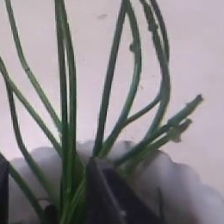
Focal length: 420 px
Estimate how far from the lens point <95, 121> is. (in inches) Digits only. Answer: 12.9
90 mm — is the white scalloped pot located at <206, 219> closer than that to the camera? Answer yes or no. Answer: No.
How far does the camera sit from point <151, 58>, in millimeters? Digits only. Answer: 363
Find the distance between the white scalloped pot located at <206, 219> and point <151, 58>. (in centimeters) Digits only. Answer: 21.7
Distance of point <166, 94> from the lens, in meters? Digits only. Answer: 0.330
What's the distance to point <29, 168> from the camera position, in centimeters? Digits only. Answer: 19.3
